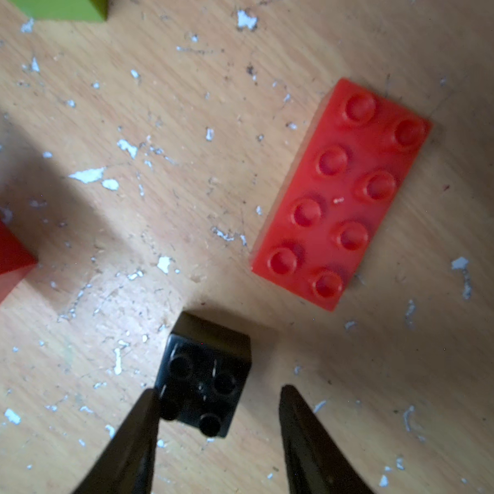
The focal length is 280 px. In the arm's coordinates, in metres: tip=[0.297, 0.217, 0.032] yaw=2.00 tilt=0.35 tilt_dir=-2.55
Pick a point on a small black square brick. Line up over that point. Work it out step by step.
Small black square brick: at (206, 376)
Spot straight below the gripper: (214, 399)
Offset right in the picture ~ -0.003 m
Offset up in the picture ~ 0.008 m
Picture right, in the arm's axes = (cos(yaw), sin(yaw)) = (cos(2.00), sin(2.00)) = (-0.416, 0.909)
Picture up, in the arm's axes = (-sin(yaw), cos(yaw)) = (-0.909, -0.416)
Move = offset right * picture right + offset up * picture up = -0.003 * (-0.416, 0.909) + 0.008 * (-0.909, -0.416) = (-0.006, -0.006) m
Goal = tip + move = (0.297, 0.217) + (-0.006, -0.006) = (0.291, 0.211) m
Length of the move = sqrt((-0.006)**2 + (-0.006)**2) = 0.008 m
Lined up already (within 0.02 m)? 0.008 < 0.02, so yes
